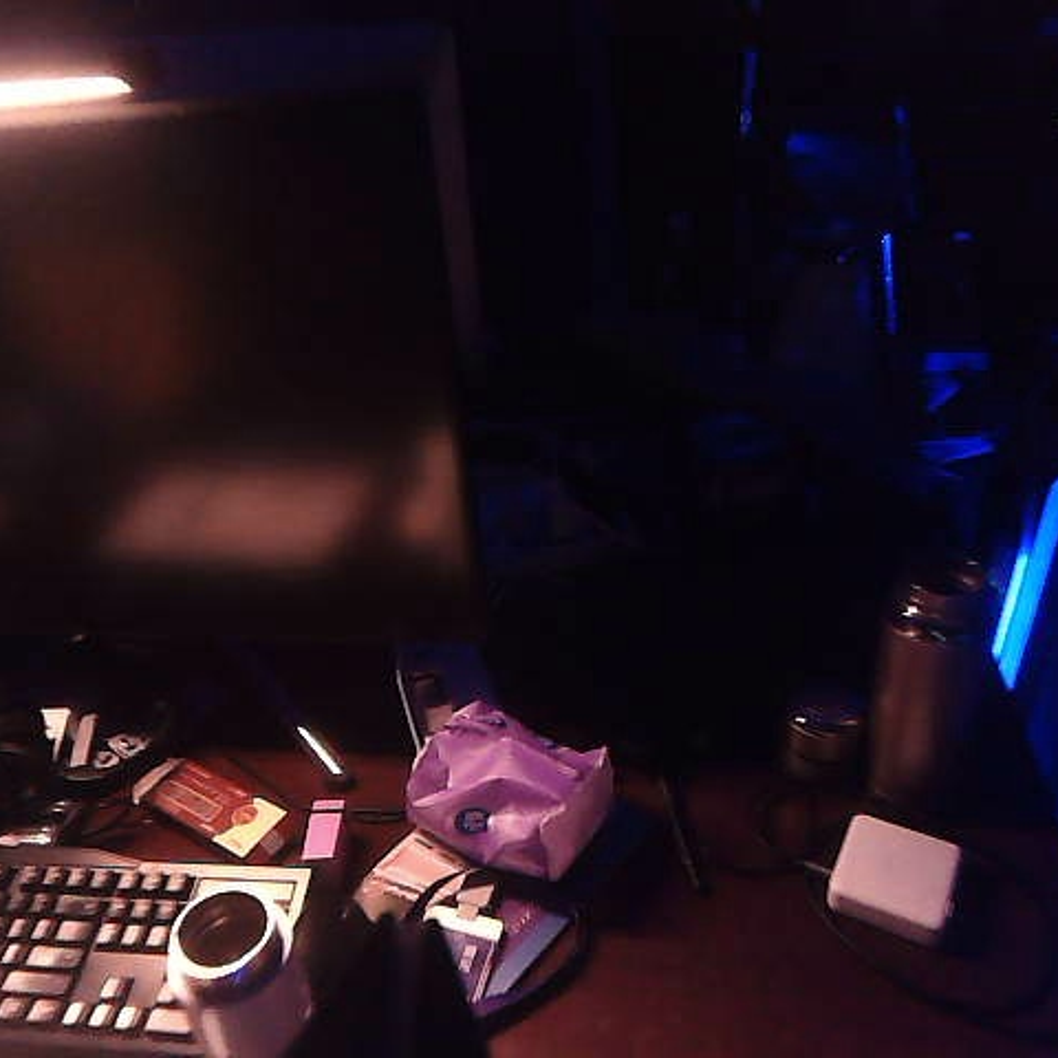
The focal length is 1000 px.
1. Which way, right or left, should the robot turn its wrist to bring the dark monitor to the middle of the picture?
left
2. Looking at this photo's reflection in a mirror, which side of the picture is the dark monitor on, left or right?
right
